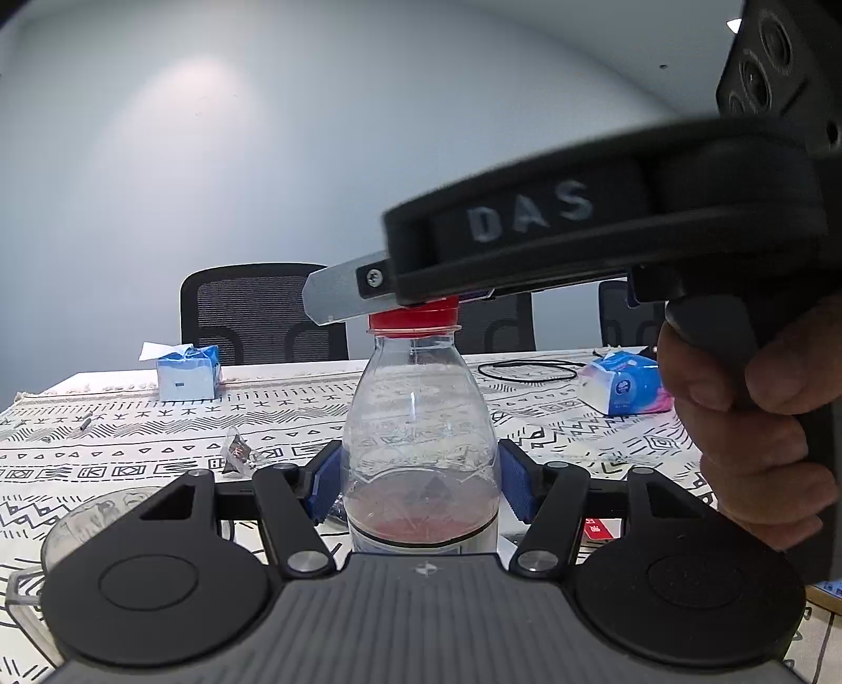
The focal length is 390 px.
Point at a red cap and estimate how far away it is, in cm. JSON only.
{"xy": [434, 317], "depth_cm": 11.9}
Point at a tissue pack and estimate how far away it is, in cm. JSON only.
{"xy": [621, 383], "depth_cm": 52.7}
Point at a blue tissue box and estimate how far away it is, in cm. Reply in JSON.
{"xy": [188, 376], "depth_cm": 55.7}
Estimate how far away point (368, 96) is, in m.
1.617
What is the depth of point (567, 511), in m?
0.074
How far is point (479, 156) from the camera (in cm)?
187.3
